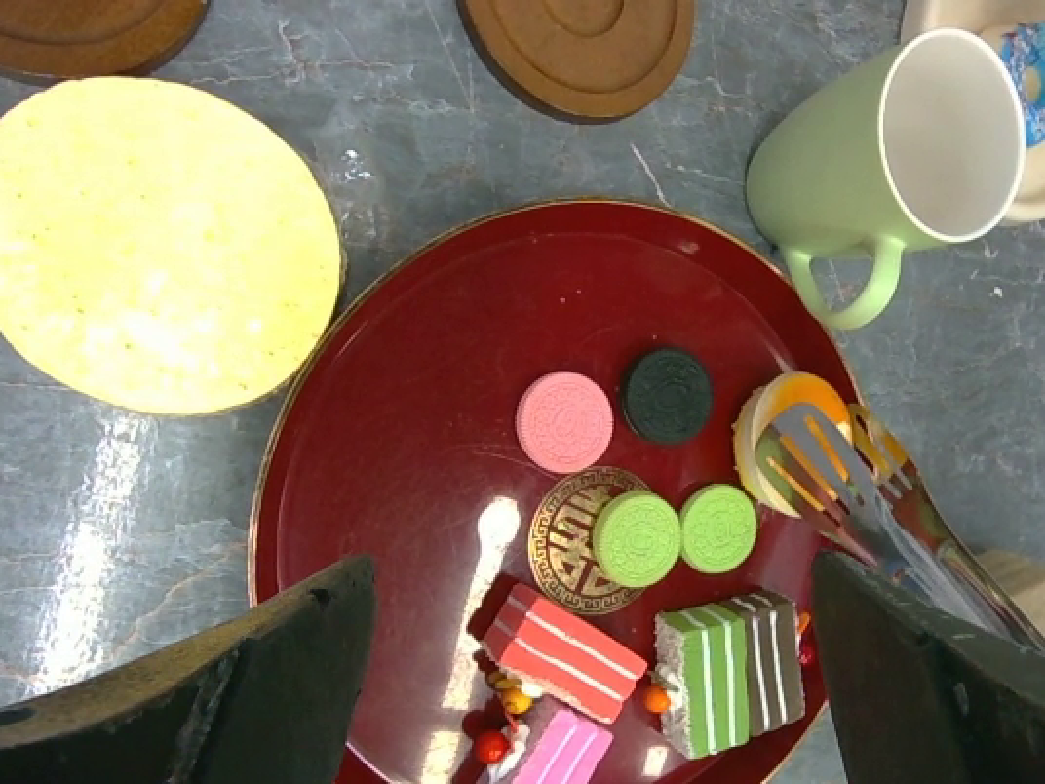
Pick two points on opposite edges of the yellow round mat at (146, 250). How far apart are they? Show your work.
Physical size ≈ 10.4 cm
Edges: (97, 399), (200, 90)
Size in the image = √((200 − 97)² + (399 − 90)²) = 326 px
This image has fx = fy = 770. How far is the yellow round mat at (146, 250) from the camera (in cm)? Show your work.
Distance from the camera = focal length × physical size / size in the image = 770 × 10.4 / 326 = 24.6 cm
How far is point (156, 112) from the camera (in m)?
0.237
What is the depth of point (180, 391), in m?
0.249
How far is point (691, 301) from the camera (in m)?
0.368
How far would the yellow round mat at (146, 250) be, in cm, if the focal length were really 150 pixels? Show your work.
Distance from the camera = focal length × physical size / size in the image = 150 × 10.4 / 326 = 4.8 cm
